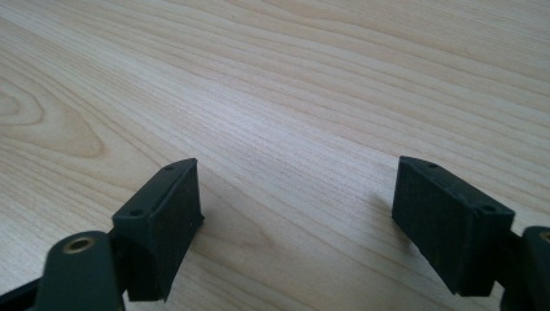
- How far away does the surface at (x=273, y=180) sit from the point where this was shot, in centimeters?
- It's roughly 11.4 centimeters from the lens.
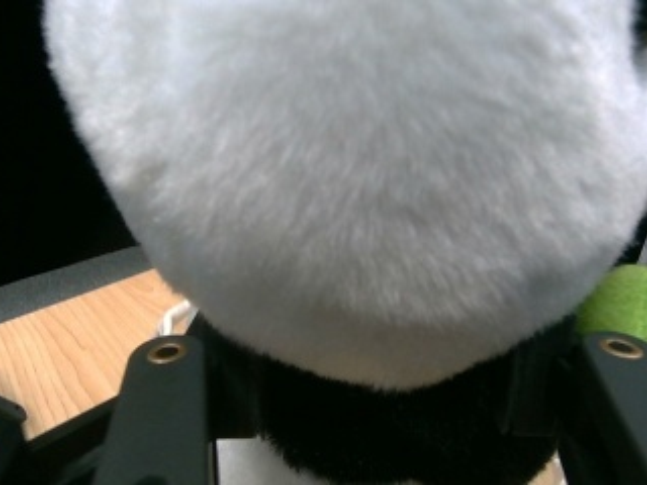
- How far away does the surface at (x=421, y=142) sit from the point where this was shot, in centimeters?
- It's roughly 4.8 centimeters from the lens.
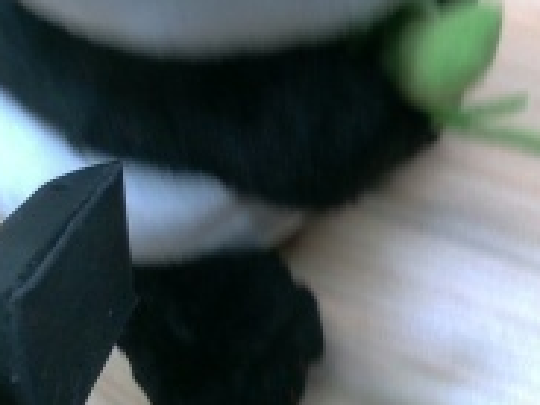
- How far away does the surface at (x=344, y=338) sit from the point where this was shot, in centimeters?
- It's roughly 19.0 centimeters from the lens.
